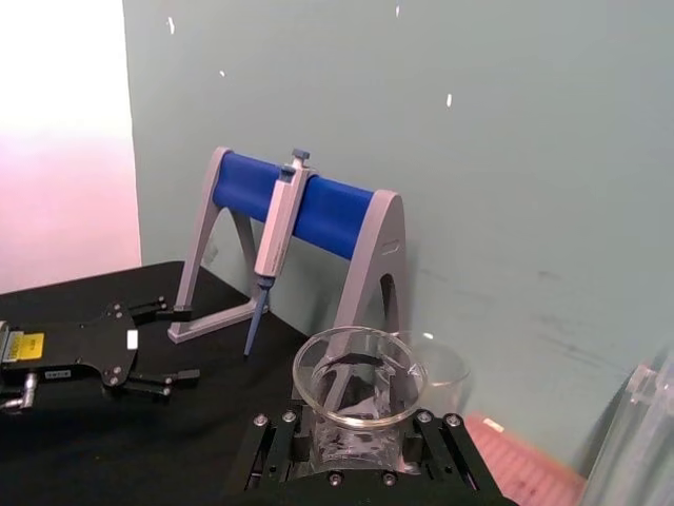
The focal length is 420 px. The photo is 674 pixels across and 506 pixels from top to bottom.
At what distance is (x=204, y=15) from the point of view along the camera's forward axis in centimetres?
69.1

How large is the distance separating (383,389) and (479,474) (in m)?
0.050

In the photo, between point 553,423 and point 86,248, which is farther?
point 86,248

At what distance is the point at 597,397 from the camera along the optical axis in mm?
368

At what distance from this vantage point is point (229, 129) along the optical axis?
0.702 metres

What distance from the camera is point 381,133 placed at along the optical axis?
1.577ft

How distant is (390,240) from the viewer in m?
0.392

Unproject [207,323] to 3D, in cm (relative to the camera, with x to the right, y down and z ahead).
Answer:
(-19.2, 10.6, 62.8)

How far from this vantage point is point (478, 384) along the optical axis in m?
0.452

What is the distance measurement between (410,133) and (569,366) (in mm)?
281

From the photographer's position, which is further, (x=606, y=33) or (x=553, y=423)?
(x=553, y=423)

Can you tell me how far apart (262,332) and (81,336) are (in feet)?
1.026

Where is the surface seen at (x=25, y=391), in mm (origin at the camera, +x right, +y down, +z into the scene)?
(-238, 107, 318)

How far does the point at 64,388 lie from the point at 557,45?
0.615m

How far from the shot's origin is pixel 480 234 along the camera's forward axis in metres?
0.417

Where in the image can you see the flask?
[360,414]

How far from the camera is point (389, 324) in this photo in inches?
18.34

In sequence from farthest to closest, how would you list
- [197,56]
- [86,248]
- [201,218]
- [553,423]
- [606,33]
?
[86,248], [197,56], [201,218], [553,423], [606,33]
